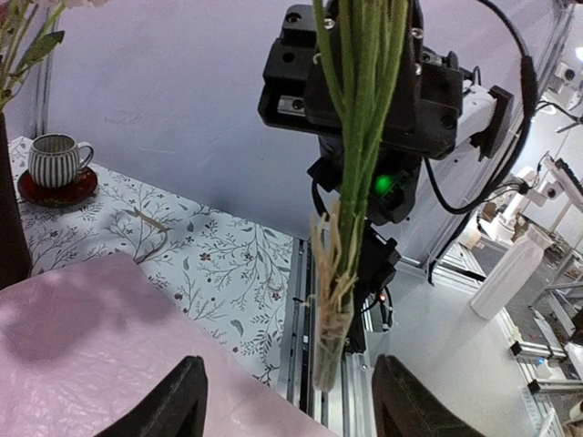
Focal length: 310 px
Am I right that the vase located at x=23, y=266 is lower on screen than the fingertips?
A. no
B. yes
A
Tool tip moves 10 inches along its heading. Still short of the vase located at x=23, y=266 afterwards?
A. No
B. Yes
A
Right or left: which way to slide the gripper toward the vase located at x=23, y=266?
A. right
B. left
B
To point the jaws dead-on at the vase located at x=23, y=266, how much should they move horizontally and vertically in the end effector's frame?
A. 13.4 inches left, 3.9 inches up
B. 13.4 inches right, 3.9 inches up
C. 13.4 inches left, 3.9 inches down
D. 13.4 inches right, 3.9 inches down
C
